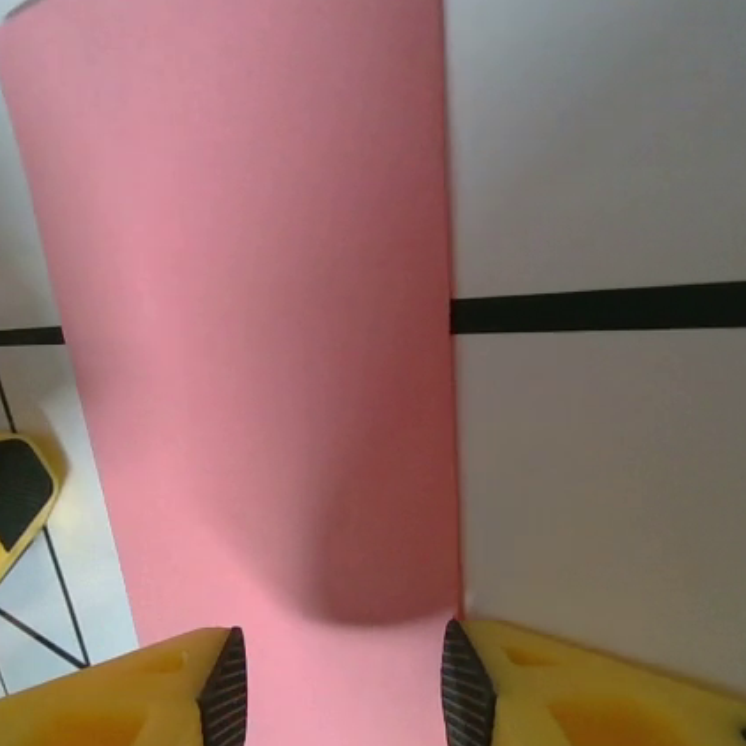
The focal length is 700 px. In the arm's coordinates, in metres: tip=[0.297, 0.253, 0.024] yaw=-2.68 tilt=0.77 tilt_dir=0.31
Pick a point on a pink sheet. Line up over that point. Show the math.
Pink sheet: pixel (230, 133)
Going straight down, the gripper lands at: (400, 617)
Gap right in the image ≈ -0.027 m
Gap up in the image ≈ 0.066 m
Image right, in the arm's axes = (cos(yaw), sin(yaw)) = (cos(-2.68), sin(-2.68)) = (-0.895, -0.445)
Image up, in the arm's axes = (-sin(yaw), cos(yaw)) = (0.445, -0.895)
Move = gap right * image right + gap up * image up = -0.027 * (-0.895, -0.445) + 0.066 * (0.445, -0.895) = (0.054, -0.047) m
Goal = tip + move = (0.297, 0.253) + (0.054, -0.047) = (0.351, 0.206) m
Length of the move = sqrt(0.054^2 + (-0.047)^2) = 0.072 m
Already lined up (within 0.02 m)? 0.072 >= 0.02, so no
